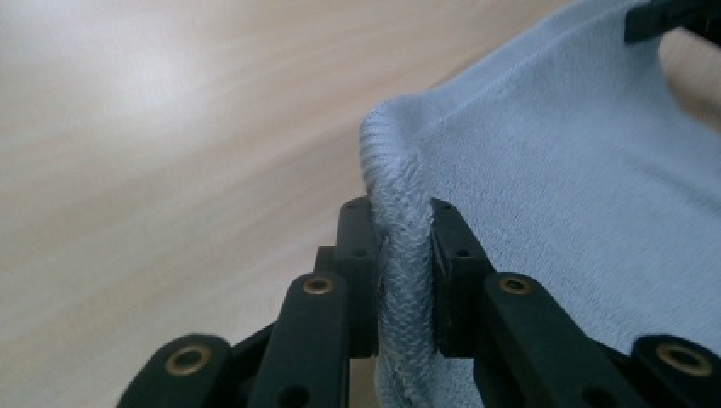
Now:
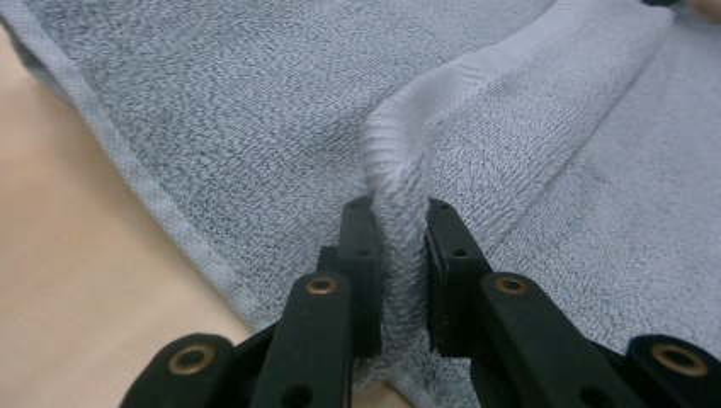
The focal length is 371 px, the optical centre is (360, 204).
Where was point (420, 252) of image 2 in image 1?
moved
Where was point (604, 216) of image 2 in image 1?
hidden
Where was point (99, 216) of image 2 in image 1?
hidden
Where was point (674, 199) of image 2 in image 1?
out of view
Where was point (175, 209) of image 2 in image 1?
hidden
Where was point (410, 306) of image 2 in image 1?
moved
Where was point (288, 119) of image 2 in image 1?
hidden
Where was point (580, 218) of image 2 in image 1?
hidden
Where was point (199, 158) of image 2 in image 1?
hidden
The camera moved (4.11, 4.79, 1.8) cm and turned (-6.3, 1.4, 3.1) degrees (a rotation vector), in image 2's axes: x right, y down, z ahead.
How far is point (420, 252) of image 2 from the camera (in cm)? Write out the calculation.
Match in image 1: it moved, so can't triangulate
Depth by eye ≈ 8.9 cm
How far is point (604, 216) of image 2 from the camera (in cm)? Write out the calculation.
Match in image 1: hidden, so can't triangulate
Depth by eye ≈ 17.0 cm
